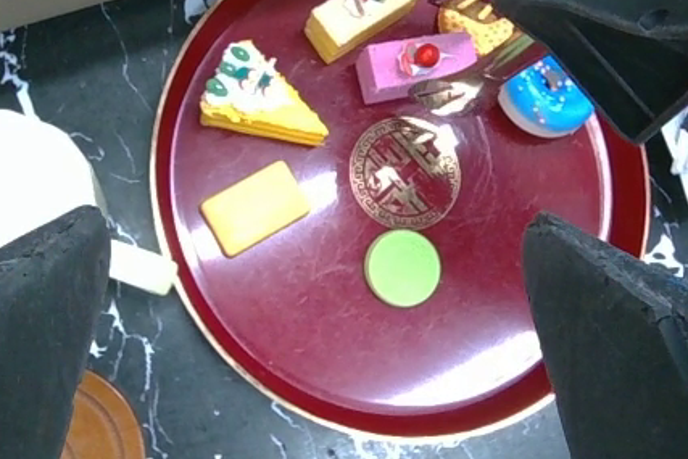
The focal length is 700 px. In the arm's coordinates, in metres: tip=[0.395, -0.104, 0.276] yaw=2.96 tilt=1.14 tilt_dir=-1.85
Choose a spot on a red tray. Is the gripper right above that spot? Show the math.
Red tray: at (419, 372)
Going straight down, the gripper lands at: (225, 278)
Gap right in the image ≈ 0.112 m
Gap up in the image ≈ -0.052 m
Image right, in the arm's axes = (cos(yaw), sin(yaw)) = (cos(2.96), sin(2.96)) = (-0.984, 0.181)
Image up, in the arm's axes = (-sin(yaw), cos(yaw)) = (-0.181, -0.984)
Move = gap right * image right + gap up * image up = 0.112 * (-0.984, 0.181) + (-0.052) * (-0.181, -0.984) = (-0.101, 0.071) m
New position = tip + move = (0.395, -0.104) + (-0.101, 0.071) = (0.294, -0.033) m
Length of the move = sqrt((-0.101)^2 + 0.071^2) = 0.123 m
Lined up (within 0.02 m)? 0.123 >= 0.02, so no
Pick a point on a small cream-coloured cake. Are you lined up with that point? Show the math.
Small cream-coloured cake: at (377, 0)
Going straight down, the gripper lands at: (225, 278)
Gap right in the image ≈ 0.080 m
Gap up in the image ≈ 0.159 m
Image right, in the arm's axes = (cos(yaw), sin(yaw)) = (cos(2.96), sin(2.96)) = (-0.984, 0.181)
Image up, in the arm's axes = (-sin(yaw), cos(yaw)) = (-0.181, -0.984)
Move = gap right * image right + gap up * image up = 0.080 * (-0.984, 0.181) + 0.159 * (-0.181, -0.984) = (-0.107, -0.142) m
New position = tip + move = (0.395, -0.104) + (-0.107, -0.142) = (0.288, -0.246) m
Length of the move = sqrt((-0.107)^2 + (-0.142)^2) = 0.178 m
Lined up (within 0.02 m)? 0.178 >= 0.02, so no
